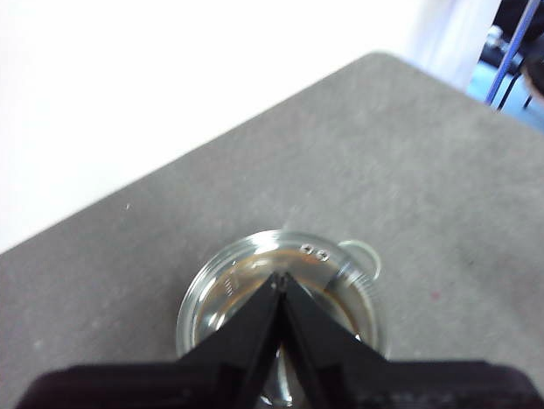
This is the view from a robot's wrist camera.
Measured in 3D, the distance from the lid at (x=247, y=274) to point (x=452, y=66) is 1157 millimetres.
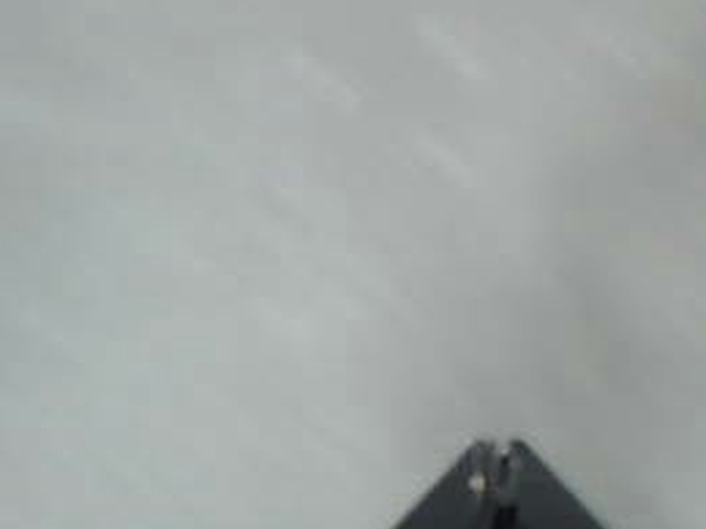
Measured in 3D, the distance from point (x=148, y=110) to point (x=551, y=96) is 198 millimetres.
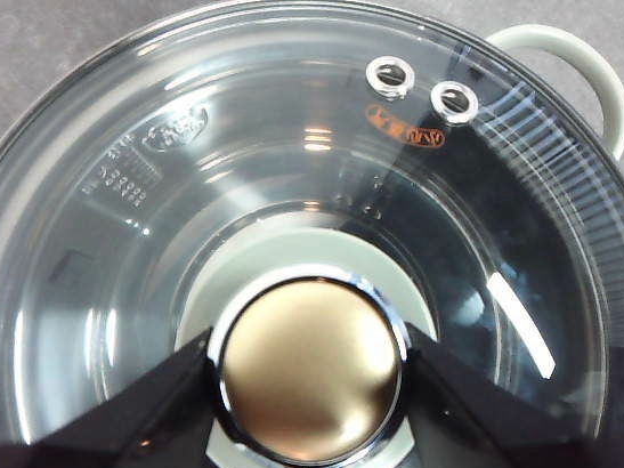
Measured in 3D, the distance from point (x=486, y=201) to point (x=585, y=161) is 32 millimetres.
